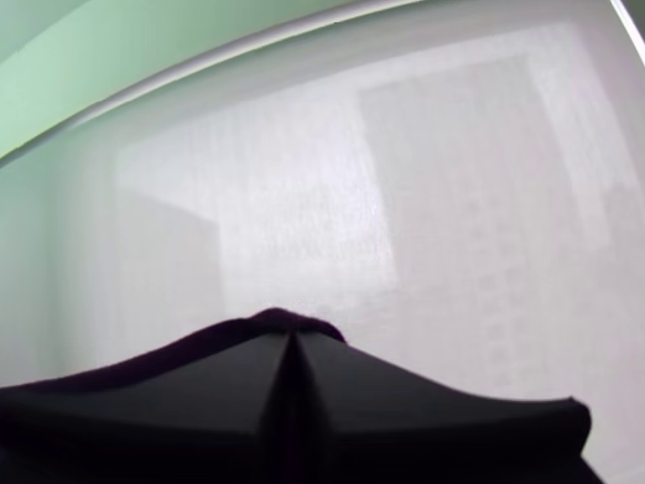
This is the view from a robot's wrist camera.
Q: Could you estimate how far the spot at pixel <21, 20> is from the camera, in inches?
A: 35.1 inches
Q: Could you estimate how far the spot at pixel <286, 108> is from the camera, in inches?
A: 29.8 inches
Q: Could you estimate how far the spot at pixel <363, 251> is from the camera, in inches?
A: 27.4 inches
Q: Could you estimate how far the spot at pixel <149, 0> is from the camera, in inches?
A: 34.1 inches
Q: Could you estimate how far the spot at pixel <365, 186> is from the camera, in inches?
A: 27.8 inches
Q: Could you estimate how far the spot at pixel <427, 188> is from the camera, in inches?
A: 26.8 inches
